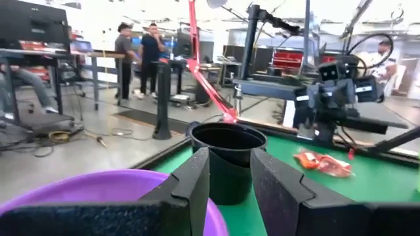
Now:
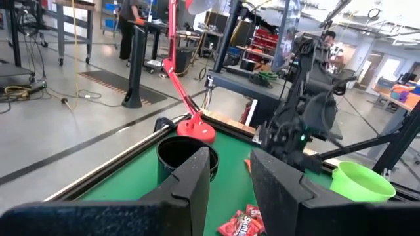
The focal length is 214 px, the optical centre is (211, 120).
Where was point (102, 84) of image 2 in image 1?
[133, 121]
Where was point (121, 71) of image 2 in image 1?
[150, 108]
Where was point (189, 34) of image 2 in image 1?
[209, 66]
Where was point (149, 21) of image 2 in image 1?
[171, 59]
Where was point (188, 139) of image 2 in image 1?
[225, 127]
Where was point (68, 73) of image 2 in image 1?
[102, 115]
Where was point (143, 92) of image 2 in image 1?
[171, 124]
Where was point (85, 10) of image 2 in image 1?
[114, 58]
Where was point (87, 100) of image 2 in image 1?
[120, 137]
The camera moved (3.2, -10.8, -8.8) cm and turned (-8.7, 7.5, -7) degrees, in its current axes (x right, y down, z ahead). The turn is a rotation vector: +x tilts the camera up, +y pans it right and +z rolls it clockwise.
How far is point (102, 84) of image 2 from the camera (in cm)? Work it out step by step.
In image 1: (133, 121)
Lens distortion: small
Corrected for the turn = (133, 121) rotated by (8.7, -7.5, 7) degrees = (101, 75)
Shift in y = 75 - 84 = -9 px, too small to triangulate
Depth ≈ 327.1 cm
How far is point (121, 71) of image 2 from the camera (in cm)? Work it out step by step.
In image 1: (150, 108)
Lens distortion: small
Corrected for the turn = (150, 108) rotated by (8.7, -7.5, 7) degrees = (121, 64)
Shift in y = 64 - 71 = -7 px, too small to triangulate
Depth ≈ 394.5 cm
